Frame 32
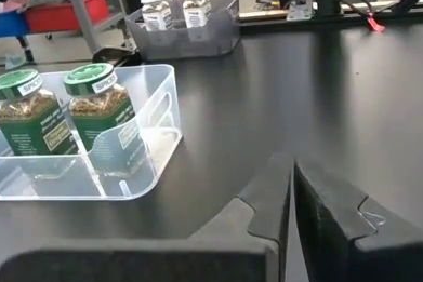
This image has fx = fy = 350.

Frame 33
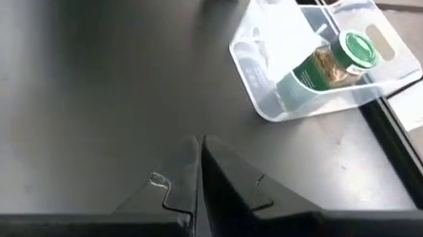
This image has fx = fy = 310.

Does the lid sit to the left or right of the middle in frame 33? Right.
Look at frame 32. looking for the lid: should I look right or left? Left.
